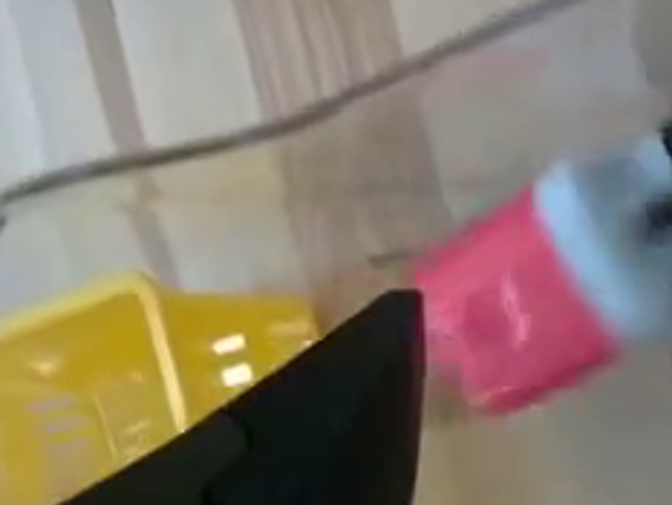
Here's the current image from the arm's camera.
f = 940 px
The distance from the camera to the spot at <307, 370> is 8.5 cm.
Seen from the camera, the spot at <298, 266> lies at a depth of 24.6 cm.
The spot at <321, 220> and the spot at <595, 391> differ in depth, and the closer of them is the spot at <595, 391>.
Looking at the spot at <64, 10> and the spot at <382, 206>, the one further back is the spot at <64, 10>.
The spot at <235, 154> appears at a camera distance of 25.6 cm.
